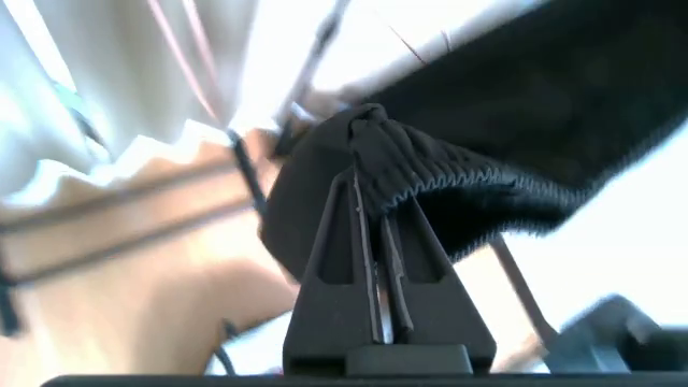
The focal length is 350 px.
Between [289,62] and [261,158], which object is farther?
[261,158]

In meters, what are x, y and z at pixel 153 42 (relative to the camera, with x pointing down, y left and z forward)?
(-0.320, 0.403, 0.753)

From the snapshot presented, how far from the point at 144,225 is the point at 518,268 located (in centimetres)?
157.5

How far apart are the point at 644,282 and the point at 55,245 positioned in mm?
1932

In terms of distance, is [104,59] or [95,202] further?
[95,202]

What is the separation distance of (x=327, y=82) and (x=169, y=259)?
831 millimetres

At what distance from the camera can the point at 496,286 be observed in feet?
5.379

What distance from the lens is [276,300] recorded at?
124.7 cm

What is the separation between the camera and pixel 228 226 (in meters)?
1.272

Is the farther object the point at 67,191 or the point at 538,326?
the point at 538,326

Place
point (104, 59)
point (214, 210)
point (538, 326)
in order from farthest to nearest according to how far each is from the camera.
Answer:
1. point (538, 326)
2. point (214, 210)
3. point (104, 59)

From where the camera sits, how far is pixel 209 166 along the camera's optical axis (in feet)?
4.331

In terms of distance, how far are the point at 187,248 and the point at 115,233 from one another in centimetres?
22.2

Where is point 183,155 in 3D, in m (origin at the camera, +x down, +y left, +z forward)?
(-0.136, 0.582, 1.300)

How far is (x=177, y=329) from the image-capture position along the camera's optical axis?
1.102 m

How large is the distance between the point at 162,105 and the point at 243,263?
0.582 m

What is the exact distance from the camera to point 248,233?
4.225 feet

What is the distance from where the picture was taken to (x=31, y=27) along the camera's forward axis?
2.009 ft

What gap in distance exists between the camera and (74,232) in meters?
1.088

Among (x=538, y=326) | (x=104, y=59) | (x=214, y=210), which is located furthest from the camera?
(x=538, y=326)

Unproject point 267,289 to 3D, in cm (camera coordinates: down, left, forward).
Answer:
(34.5, 26.2, 124.8)

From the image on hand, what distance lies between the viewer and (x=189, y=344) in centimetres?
109.9

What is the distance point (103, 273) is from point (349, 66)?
1.037 meters
